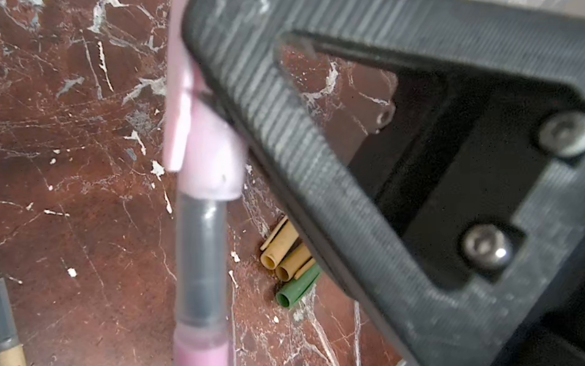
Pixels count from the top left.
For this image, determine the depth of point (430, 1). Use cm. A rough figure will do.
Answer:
~7 cm
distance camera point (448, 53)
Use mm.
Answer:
~74 mm
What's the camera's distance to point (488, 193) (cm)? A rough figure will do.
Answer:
~8 cm
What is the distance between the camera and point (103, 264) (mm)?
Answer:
~218 mm
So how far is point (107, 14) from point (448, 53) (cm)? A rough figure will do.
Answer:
~25 cm
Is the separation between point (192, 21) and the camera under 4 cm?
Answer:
No
